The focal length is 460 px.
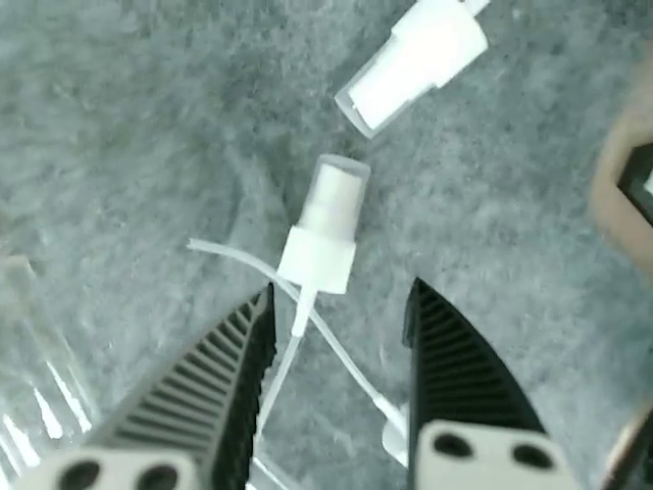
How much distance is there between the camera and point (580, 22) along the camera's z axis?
12.9 centimetres

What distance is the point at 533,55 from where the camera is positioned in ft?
0.437

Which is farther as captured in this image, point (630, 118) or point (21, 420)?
point (21, 420)

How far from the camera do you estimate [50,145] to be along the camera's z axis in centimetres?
15.5

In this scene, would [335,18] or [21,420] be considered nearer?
[335,18]

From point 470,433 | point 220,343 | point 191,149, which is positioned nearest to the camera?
point 470,433

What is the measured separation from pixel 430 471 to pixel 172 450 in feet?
0.141

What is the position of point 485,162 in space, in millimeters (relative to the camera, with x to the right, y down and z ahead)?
(50, -28, 145)

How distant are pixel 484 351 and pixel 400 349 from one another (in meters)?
0.071

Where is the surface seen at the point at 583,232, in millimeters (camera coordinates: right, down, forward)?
(84, -7, 150)

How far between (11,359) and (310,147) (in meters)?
0.149

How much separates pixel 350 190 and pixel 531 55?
65 mm

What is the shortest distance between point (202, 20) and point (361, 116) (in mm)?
55

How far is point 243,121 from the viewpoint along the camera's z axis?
147mm

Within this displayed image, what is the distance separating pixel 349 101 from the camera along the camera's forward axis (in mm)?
141

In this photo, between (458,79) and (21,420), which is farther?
(21,420)

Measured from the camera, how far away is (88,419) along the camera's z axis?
0.193 m

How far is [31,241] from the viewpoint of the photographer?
0.167 metres

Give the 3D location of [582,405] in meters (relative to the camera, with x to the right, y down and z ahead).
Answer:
(0.096, 0.057, 0.172)

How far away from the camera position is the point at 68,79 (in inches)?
5.77

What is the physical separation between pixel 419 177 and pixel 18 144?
134 millimetres

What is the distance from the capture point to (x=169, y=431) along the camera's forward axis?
0.273 feet

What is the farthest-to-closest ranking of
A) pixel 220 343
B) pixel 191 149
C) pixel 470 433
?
pixel 191 149
pixel 220 343
pixel 470 433
